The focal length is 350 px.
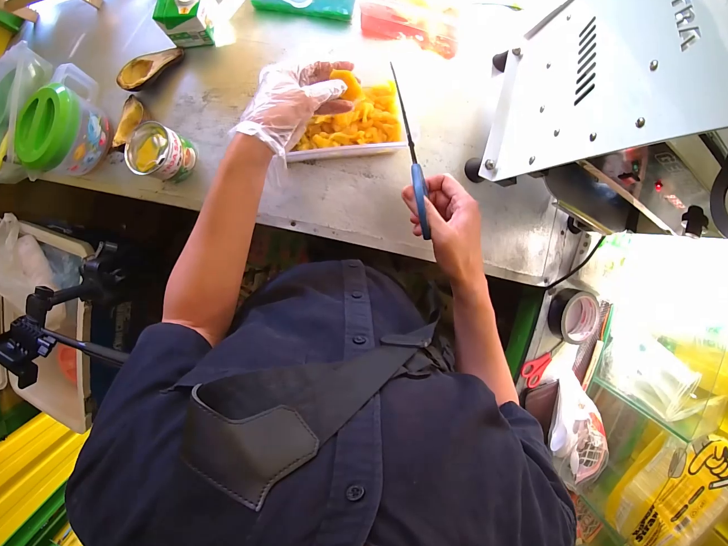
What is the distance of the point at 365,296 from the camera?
1.282ft

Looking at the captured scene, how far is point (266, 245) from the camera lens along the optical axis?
133.0 cm

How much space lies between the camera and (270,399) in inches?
8.76

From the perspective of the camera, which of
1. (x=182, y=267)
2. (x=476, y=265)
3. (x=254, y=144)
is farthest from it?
(x=476, y=265)

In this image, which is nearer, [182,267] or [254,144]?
[254,144]

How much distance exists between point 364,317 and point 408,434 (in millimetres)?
158

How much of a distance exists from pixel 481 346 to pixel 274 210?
0.341 meters

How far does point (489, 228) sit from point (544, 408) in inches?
14.02

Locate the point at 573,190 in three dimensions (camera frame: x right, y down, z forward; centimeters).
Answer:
(27.3, -10.1, 37.6)

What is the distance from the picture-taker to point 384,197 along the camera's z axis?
1.662 feet

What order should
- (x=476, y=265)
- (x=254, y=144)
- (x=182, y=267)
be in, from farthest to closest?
(x=476, y=265) > (x=182, y=267) > (x=254, y=144)

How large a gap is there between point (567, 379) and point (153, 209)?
52.89 inches

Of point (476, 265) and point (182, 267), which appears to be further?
point (476, 265)

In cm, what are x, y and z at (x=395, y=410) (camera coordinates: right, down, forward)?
(2.4, 9.9, 23.5)

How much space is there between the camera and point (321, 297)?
37.4cm

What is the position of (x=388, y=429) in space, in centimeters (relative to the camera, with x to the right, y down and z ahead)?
(1.8, 10.5, 21.5)

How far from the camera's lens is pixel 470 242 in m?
0.370

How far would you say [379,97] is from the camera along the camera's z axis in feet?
1.528

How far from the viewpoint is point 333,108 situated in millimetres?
372

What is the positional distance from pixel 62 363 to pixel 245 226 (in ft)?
2.389

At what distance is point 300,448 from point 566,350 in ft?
1.880

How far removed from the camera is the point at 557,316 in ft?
1.810
